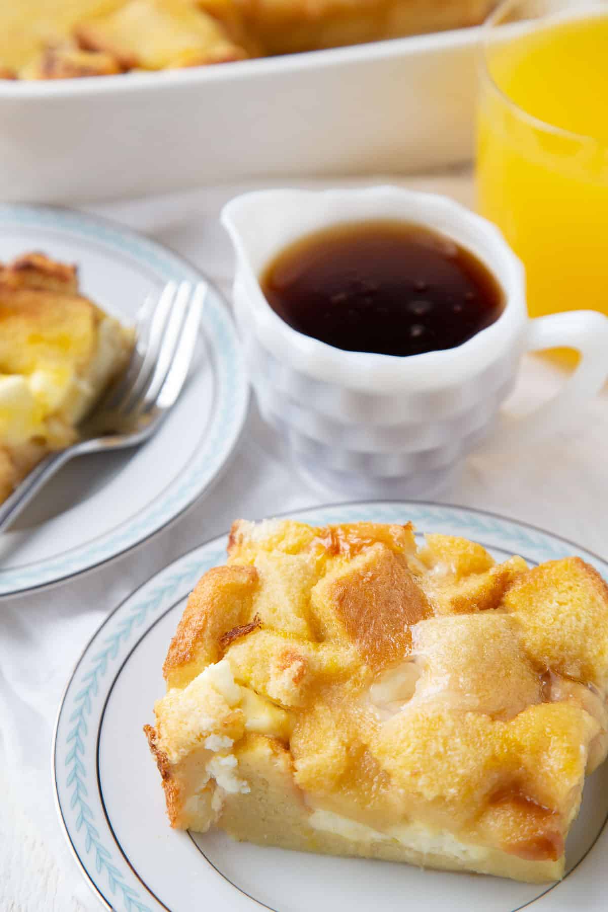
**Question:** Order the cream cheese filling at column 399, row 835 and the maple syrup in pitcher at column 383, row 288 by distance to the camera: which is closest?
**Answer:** The cream cheese filling

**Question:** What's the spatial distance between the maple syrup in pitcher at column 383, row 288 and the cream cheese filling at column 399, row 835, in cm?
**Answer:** 14 cm

